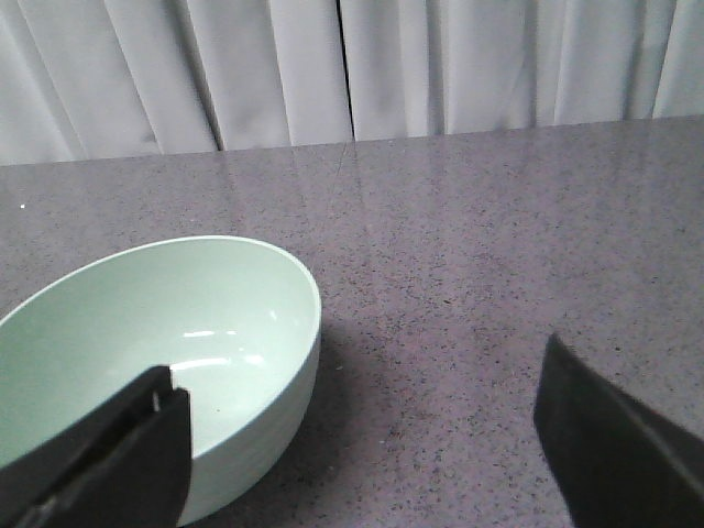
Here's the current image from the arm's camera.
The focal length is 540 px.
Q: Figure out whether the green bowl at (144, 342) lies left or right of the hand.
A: Left.
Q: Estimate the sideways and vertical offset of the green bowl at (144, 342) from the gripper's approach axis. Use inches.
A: 5.9 inches to the left / 5.0 inches down.
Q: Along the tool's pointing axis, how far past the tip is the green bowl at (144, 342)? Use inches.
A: About 9.6 inches.
